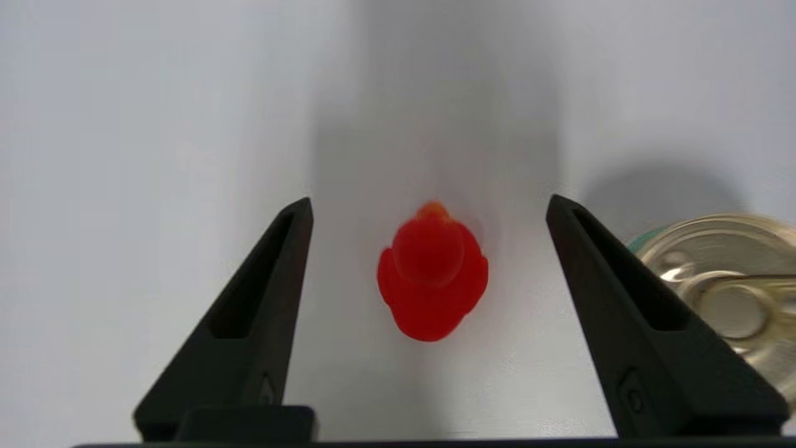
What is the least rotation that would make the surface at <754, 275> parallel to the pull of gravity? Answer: Approximately 84 degrees
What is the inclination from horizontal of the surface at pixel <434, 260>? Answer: Approximately 11 degrees
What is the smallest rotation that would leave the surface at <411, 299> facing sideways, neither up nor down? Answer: Approximately 63 degrees
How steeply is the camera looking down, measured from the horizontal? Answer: Approximately 78 degrees
